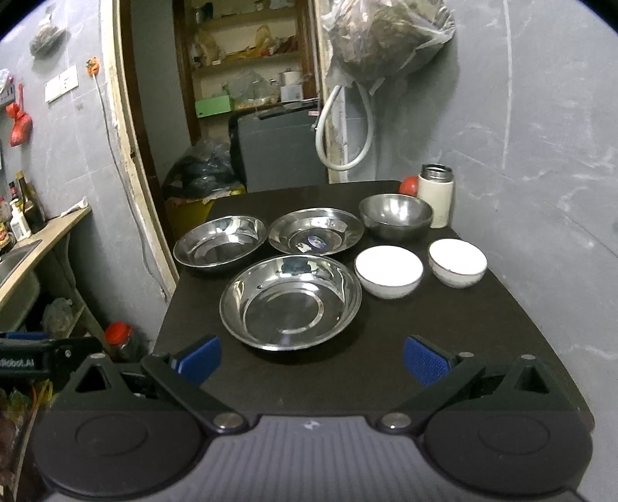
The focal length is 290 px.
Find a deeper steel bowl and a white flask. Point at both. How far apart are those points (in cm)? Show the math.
Deeper steel bowl: pixel (396, 216), depth ≈ 47.7 cm
White flask: pixel (437, 194), depth ≈ 45.4 cm
Difference in the image plane ≈ 8.0 cm
Depth difference = 47.7 - 45.4 = 2.3 cm
Distance = √(difference in the image plane² + depth difference²) = √(8.0² + 2.3²) = 8.3 cm
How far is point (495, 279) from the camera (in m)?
0.359
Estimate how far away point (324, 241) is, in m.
0.474
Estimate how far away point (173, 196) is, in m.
1.737
